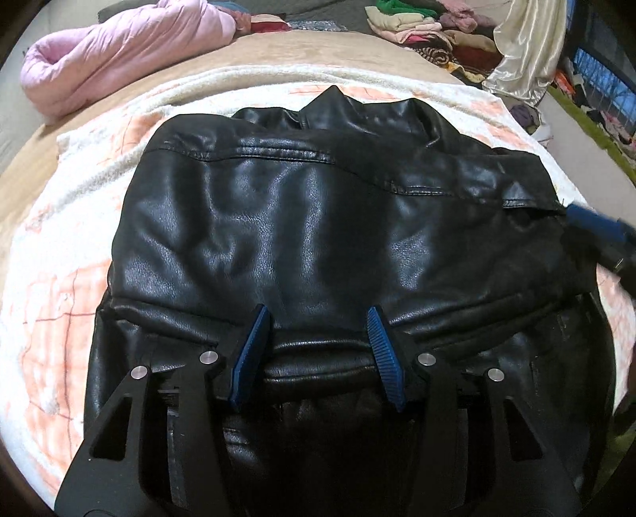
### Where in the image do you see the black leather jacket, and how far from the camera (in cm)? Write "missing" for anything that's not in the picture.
(278, 219), 13.2 centimetres

